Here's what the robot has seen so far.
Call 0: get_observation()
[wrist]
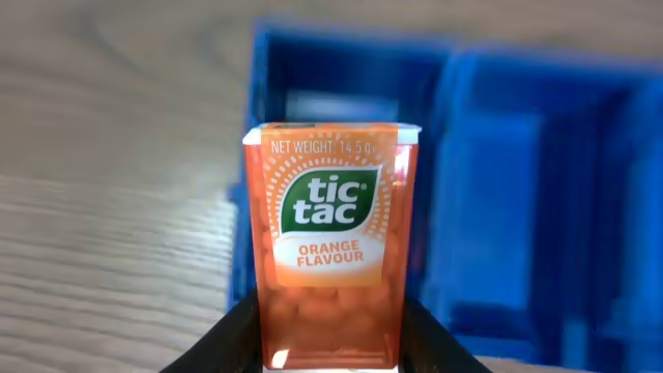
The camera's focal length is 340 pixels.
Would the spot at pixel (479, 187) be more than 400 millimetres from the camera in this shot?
no

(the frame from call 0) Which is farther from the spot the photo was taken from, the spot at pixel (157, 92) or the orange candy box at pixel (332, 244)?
When the spot at pixel (157, 92) and the orange candy box at pixel (332, 244) are compared by camera distance, the farther is the spot at pixel (157, 92).

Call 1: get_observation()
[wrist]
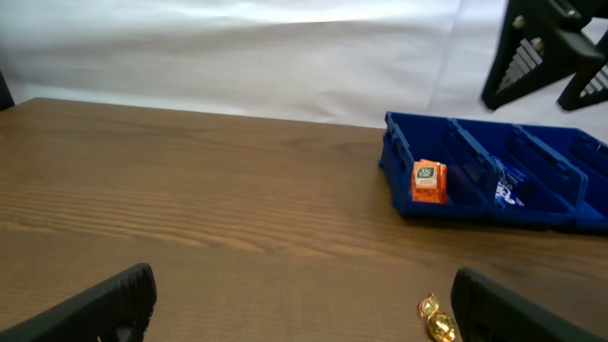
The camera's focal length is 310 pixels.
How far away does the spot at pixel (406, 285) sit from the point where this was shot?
The spot at pixel (406, 285) lies at roughly 297 millimetres from the camera.

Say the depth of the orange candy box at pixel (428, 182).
In camera coordinates, the orange candy box at pixel (428, 182) has a depth of 376 millimetres.

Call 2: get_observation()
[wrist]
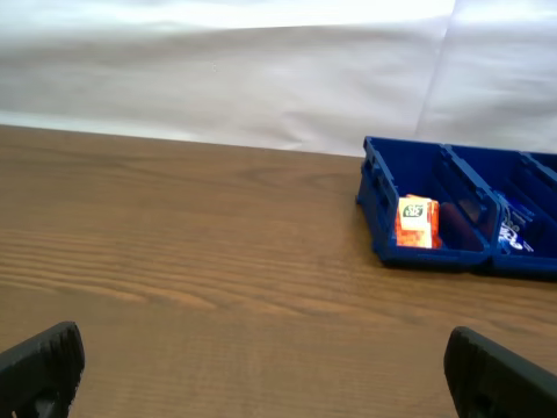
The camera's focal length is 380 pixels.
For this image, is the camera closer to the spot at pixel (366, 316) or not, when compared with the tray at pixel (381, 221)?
yes

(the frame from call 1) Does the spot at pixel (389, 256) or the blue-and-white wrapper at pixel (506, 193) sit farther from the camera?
Of the two, the spot at pixel (389, 256) and the blue-and-white wrapper at pixel (506, 193), the farther is the blue-and-white wrapper at pixel (506, 193).

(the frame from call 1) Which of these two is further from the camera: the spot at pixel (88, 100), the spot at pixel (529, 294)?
Of the spot at pixel (88, 100) and the spot at pixel (529, 294), the one with the larger depth is the spot at pixel (88, 100).

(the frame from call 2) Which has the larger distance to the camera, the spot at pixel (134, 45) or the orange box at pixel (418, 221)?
For the spot at pixel (134, 45) versus the orange box at pixel (418, 221), the deeper object is the spot at pixel (134, 45).

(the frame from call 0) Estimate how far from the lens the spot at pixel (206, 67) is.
The depth at the spot at pixel (206, 67) is 242 millimetres.

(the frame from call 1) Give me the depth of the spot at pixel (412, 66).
Relative to the camera, the spot at pixel (412, 66) sits at a depth of 530 millimetres.

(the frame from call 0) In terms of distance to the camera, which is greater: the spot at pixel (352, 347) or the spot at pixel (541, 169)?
Measured from the camera, the farther of the spot at pixel (352, 347) and the spot at pixel (541, 169) is the spot at pixel (541, 169).

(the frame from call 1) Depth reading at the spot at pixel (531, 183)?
Looking through the camera, the spot at pixel (531, 183) is about 407 millimetres away.

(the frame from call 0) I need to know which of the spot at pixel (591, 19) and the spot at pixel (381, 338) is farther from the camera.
Between the spot at pixel (591, 19) and the spot at pixel (381, 338), the object deeper in the scene is the spot at pixel (591, 19).

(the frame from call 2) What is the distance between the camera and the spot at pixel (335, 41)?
The camera sees the spot at pixel (335, 41) at a depth of 515 millimetres.

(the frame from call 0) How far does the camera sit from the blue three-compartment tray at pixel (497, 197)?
The image puts the blue three-compartment tray at pixel (497, 197) at a depth of 245 millimetres.

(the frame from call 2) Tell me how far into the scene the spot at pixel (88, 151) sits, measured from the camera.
The spot at pixel (88, 151) is at a depth of 548 millimetres.

